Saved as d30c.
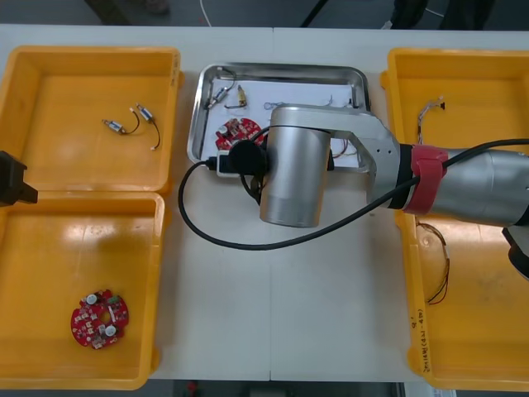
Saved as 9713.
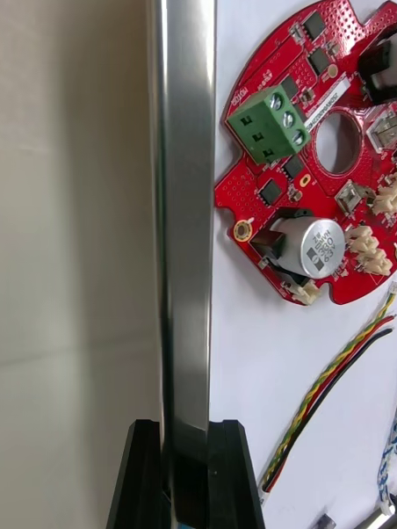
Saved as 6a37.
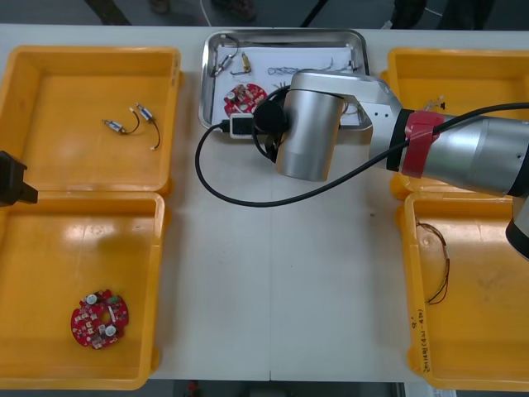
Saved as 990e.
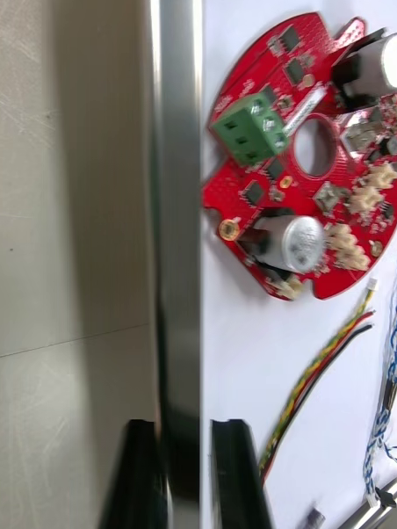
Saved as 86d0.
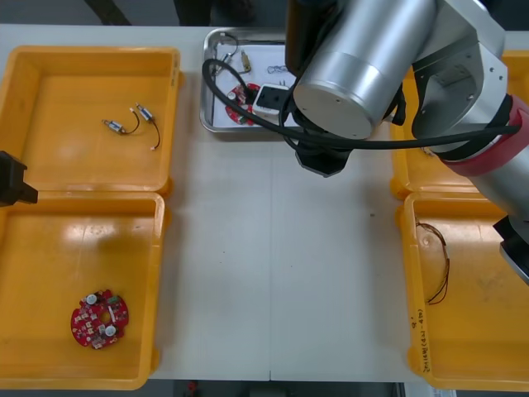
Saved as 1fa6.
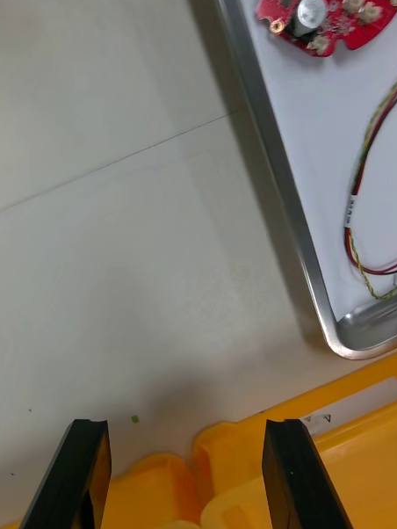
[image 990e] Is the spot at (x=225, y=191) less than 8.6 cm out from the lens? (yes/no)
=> no
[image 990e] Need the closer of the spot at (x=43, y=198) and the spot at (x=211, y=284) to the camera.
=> the spot at (x=43, y=198)
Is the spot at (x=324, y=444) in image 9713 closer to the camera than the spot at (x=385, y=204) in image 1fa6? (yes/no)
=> yes
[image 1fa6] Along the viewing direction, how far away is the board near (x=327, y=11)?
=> ~19.5 cm
